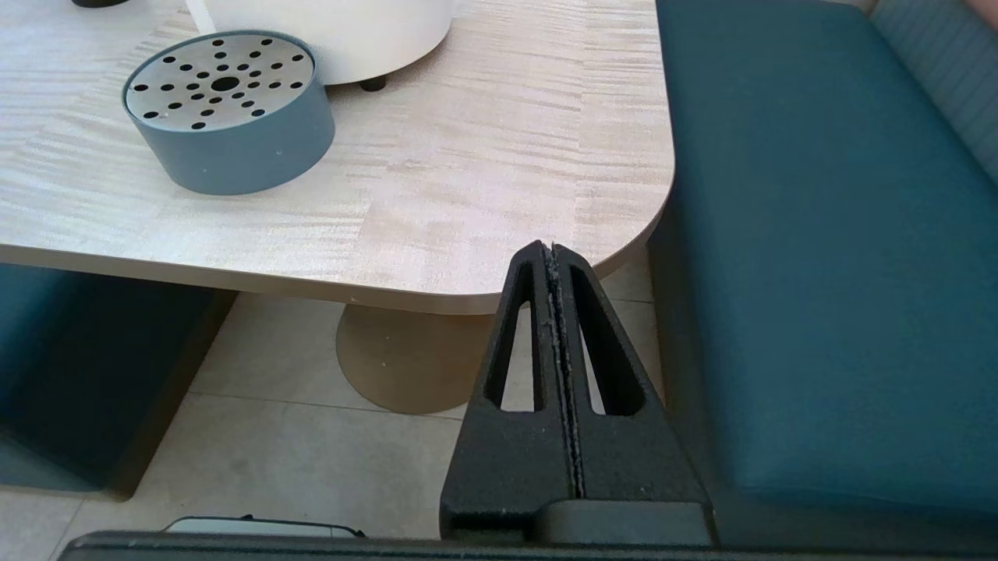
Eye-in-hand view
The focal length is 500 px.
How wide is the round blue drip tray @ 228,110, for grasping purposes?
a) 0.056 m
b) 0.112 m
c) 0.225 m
b
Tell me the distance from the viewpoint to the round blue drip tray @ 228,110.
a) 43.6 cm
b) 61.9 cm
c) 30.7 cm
c
